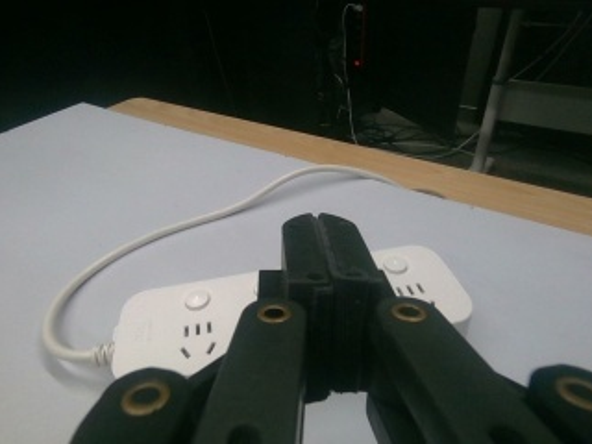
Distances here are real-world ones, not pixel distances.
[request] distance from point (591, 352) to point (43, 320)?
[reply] around 336 millimetres
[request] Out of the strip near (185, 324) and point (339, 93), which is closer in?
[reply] the strip near (185, 324)
